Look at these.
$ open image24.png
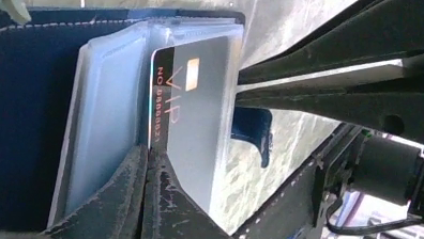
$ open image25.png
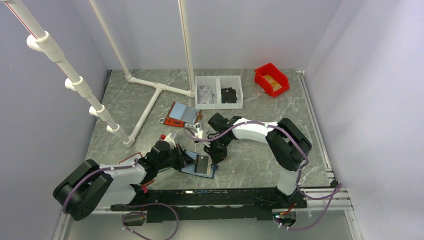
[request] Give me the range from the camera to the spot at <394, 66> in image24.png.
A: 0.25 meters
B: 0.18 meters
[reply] B
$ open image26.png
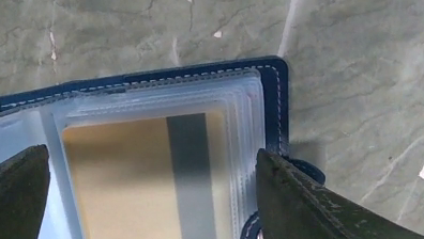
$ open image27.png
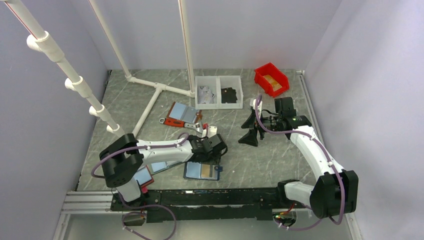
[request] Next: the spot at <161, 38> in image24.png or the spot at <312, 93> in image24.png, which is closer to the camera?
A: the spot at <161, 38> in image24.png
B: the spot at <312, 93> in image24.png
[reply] A
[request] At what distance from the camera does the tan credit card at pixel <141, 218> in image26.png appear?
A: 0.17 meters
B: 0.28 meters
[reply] A
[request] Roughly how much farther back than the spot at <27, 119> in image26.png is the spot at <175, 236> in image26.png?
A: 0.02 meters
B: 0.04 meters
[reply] A
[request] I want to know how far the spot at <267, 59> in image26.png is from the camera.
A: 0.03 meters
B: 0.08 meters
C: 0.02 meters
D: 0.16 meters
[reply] D
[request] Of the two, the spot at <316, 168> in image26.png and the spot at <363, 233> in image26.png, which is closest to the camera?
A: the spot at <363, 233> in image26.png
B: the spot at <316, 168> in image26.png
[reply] A
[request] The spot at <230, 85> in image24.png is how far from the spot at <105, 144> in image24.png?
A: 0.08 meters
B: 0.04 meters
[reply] A
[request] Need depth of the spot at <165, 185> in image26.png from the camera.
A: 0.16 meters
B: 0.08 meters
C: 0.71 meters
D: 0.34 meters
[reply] A
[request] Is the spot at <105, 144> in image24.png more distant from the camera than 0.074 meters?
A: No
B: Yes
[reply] B
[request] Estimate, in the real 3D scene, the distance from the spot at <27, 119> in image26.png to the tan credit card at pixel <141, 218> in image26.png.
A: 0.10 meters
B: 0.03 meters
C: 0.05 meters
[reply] C
